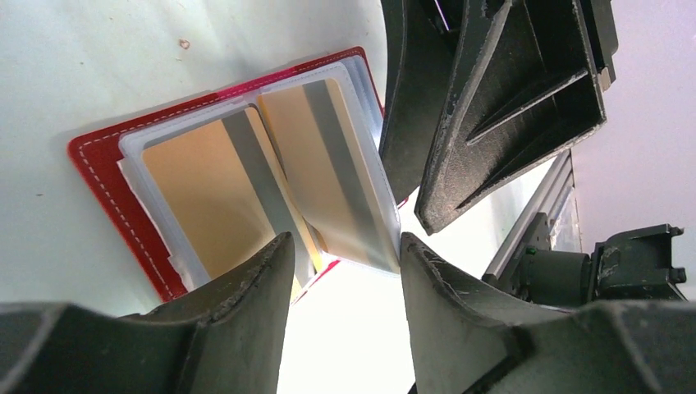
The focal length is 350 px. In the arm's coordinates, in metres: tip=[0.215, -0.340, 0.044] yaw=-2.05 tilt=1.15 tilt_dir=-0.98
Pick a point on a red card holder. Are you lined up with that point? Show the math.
Red card holder: pixel (95, 153)
Spot straight below the gripper: (346, 240)
Offset right in the image ~ -0.083 m
Offset up in the image ~ 0.031 m
Image right, in the arm's axes = (cos(yaw), sin(yaw)) = (cos(-2.05), sin(-2.05)) = (-0.461, -0.887)
Image up, in the arm's axes = (-sin(yaw), cos(yaw)) = (0.887, -0.461)
Move = offset right * image right + offset up * image up = -0.083 * (-0.461, -0.887) + 0.031 * (0.887, -0.461) = (0.066, 0.059) m
Goal = tip + move = (0.215, -0.340) + (0.066, 0.059) = (0.281, -0.281) m
Distance to move = sqrt(0.066**2 + 0.059**2) = 0.089 m
Lined up (within 0.02 m)? 0.089 >= 0.02, so no
